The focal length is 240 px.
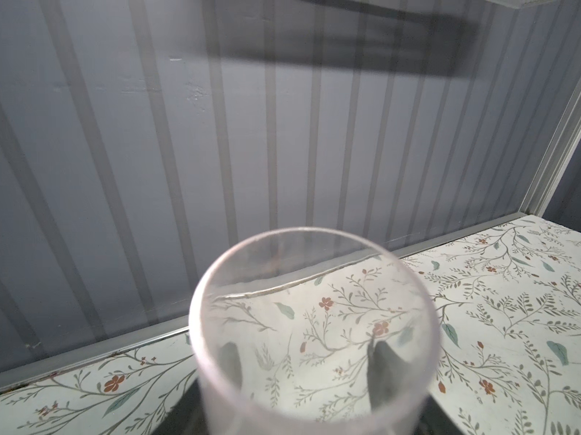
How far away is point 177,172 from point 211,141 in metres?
0.05

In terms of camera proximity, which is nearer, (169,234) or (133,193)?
(133,193)

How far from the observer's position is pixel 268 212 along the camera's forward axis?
335mm

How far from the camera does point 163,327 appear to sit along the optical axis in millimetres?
315

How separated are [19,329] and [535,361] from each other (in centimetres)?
56.8

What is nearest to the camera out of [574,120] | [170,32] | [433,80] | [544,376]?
[170,32]

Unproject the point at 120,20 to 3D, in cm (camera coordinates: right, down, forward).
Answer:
(-13.8, -15.1, 20.8)

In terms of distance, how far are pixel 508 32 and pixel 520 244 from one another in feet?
1.16

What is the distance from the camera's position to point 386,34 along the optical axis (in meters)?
0.29

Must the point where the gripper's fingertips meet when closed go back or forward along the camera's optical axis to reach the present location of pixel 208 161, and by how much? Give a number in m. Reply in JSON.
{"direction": "forward", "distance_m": 0.185}

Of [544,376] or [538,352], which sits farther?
[538,352]

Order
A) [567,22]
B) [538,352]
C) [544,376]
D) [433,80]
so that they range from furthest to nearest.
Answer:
[567,22] > [433,80] > [538,352] > [544,376]

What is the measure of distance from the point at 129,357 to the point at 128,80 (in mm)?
263

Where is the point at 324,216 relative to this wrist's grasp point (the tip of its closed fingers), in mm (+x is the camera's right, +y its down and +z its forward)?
(49, -53, 281)

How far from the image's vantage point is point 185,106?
24.9cm

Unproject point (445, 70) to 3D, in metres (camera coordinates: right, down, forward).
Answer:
(0.230, -0.204, 0.348)

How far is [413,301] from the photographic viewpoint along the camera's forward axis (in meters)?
0.07

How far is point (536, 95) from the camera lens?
45.6 cm

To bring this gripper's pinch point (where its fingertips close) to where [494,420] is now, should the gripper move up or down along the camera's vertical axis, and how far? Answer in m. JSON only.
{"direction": "down", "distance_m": 0.124}

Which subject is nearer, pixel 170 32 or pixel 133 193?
pixel 170 32

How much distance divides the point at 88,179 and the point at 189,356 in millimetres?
197

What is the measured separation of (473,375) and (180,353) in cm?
31.9

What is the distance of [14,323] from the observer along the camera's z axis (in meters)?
0.27

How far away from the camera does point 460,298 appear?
0.34 metres

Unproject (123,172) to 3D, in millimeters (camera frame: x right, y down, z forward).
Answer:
(-166, -42, 253)

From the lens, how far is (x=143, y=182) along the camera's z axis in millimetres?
263

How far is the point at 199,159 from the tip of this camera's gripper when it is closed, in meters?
0.24
